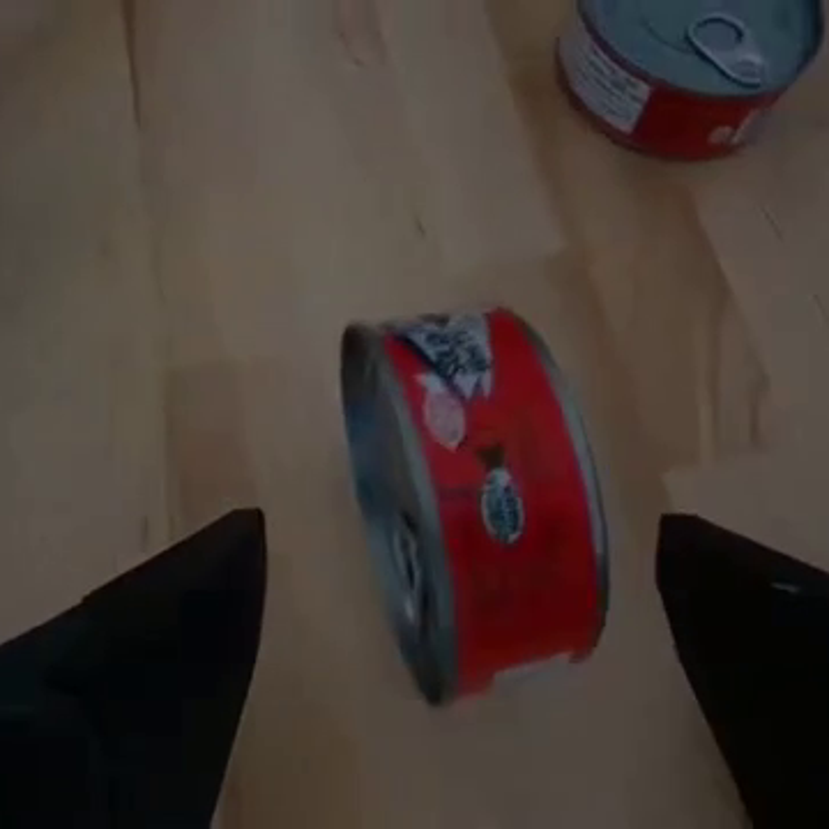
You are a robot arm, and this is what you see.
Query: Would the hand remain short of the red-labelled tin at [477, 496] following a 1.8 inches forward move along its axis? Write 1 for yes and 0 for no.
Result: 0
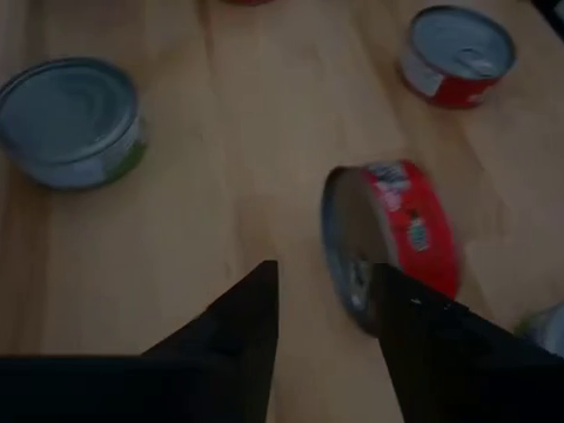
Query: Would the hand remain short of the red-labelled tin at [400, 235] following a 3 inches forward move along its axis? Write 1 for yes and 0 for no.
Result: 0
